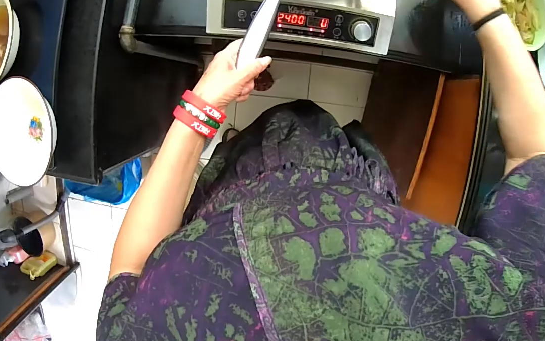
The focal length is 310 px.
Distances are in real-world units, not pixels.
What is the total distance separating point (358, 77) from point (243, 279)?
3.995 ft

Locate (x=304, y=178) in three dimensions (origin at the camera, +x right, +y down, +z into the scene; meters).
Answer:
(0.035, 0.009, 0.332)

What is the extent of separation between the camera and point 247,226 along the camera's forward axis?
235mm

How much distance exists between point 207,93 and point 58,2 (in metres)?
0.396

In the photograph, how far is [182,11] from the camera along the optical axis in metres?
0.600

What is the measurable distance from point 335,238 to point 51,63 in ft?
1.826

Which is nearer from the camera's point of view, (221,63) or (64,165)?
(221,63)

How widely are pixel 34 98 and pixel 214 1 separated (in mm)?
399

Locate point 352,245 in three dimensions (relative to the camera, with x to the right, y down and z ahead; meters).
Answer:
(0.055, 0.052, 0.202)

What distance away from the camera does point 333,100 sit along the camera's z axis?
4.301ft

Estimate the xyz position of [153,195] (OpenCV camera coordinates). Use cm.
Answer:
(-14.0, 3.2, 34.7)

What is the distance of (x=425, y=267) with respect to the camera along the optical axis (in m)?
0.190

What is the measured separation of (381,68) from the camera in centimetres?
114.3

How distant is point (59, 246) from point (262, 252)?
173.7 centimetres

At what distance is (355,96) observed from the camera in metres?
1.298

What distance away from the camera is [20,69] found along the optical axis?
16.74 inches

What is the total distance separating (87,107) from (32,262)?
4.677ft

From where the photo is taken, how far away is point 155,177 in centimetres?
34.7

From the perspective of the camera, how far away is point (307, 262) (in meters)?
0.204
